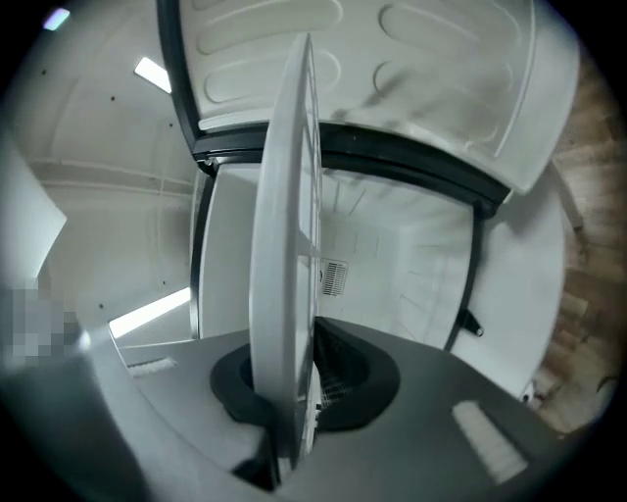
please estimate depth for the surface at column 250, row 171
0.207 m or so.
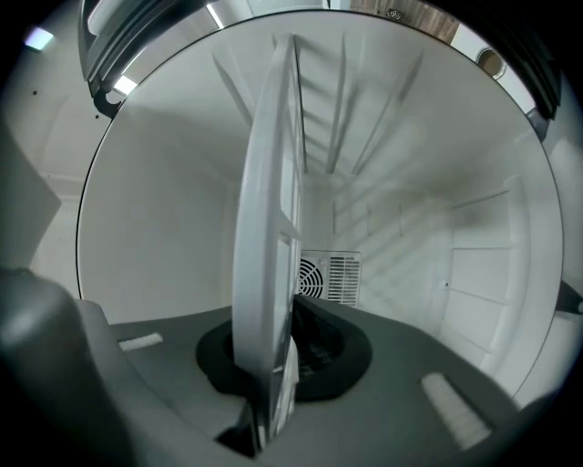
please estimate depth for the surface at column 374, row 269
0.199 m or so.
